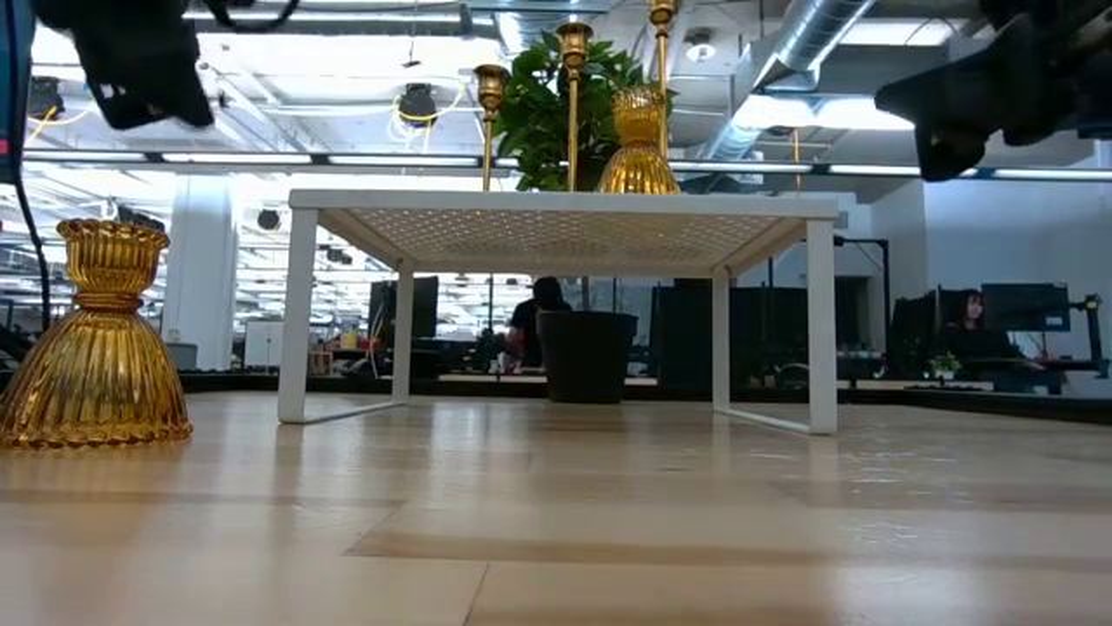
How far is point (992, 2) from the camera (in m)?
0.374
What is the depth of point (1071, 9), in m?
0.325
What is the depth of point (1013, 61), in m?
0.328
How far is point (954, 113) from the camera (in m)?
0.342
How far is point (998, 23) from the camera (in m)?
0.377
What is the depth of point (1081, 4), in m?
0.328
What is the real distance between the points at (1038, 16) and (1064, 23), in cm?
2.7
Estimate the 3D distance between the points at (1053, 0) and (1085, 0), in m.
0.015
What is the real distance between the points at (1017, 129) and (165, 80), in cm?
55.9
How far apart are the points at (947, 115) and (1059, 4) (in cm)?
8.6
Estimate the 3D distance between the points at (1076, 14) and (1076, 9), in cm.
0.3
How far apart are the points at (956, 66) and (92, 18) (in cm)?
47.6
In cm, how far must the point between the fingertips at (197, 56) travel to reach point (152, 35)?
2.0
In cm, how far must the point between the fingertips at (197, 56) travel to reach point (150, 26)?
2.1
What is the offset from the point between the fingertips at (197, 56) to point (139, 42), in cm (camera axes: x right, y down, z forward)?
-2.8, -0.6, -0.1
